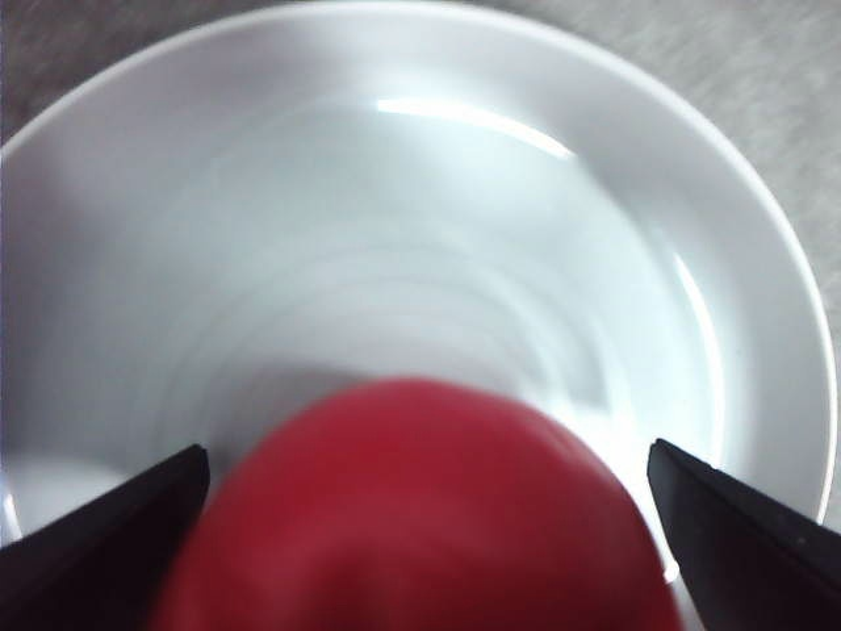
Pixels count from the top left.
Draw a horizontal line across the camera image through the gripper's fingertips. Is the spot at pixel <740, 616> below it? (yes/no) Yes
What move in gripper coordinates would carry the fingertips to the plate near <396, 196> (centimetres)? Left 1 centimetre, then up 5 centimetres, then forward 2 centimetres
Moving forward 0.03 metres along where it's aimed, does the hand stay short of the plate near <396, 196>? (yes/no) No
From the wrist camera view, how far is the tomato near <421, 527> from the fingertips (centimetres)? Around 3 centimetres
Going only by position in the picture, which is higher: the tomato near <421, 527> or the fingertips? The fingertips
